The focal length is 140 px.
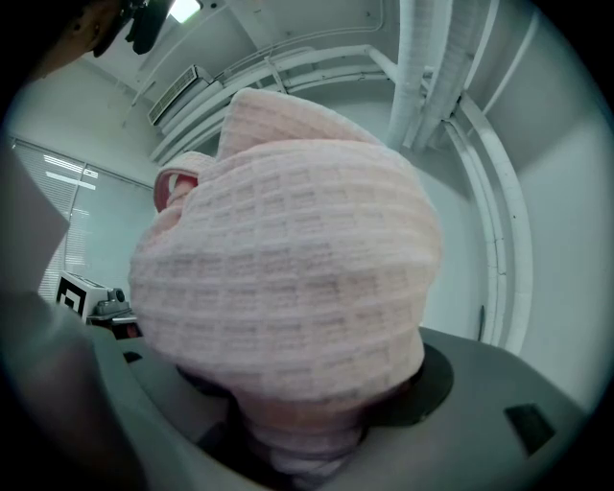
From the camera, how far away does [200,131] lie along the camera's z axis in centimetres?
113.8

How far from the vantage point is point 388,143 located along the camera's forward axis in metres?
0.85

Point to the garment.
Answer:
[289, 289]

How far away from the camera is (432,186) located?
31.49 inches

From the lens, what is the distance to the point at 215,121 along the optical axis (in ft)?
3.54

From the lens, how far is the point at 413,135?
2.406 ft
